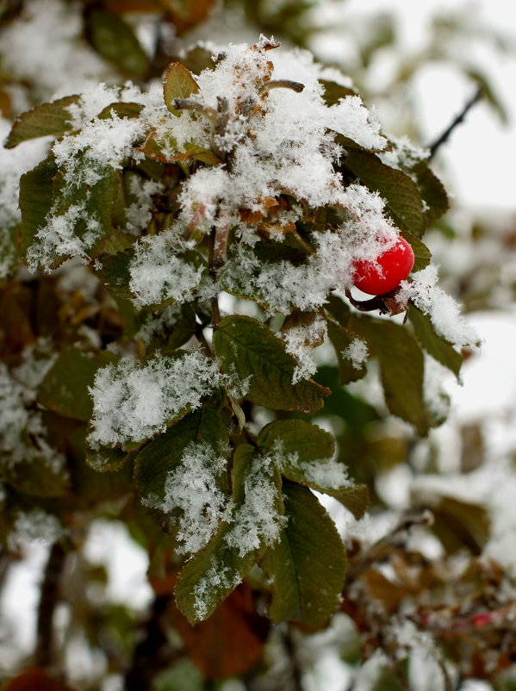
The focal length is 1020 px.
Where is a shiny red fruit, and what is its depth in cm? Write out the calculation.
Position in the image: (384, 270)
Edges: (357, 287), (413, 251)
Size in pixels = sqrt((413 - 357)^2 + (287 - 251)^2) = 67 px
Actual size: about 1.6 cm
Distance from the camera = focal length * actual size / size in pixels = 1020 * 1.6 / 67 = 24.4 cm
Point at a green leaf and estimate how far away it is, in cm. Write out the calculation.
Position in the image: (233, 538)
Edges: (191, 623), (269, 464)
Size in pixels = sqrt((269 - 191)^2 + (623 - 464)^2) = 177 px
Actual size: about 4.2 cm
Distance from the camera = focal length * actual size / size in pixels = 1020 * 4.2 / 177 = 24.2 cm
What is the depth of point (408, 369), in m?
0.303
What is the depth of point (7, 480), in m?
0.317
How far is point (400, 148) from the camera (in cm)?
28.6
